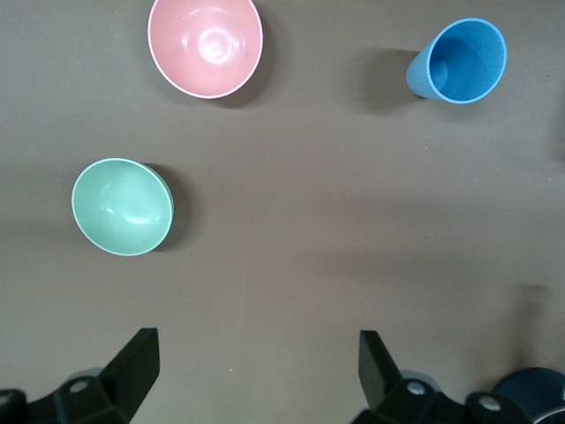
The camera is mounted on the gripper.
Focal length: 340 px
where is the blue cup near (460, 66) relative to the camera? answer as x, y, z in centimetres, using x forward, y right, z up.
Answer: 42.2, 21.9, 18.3
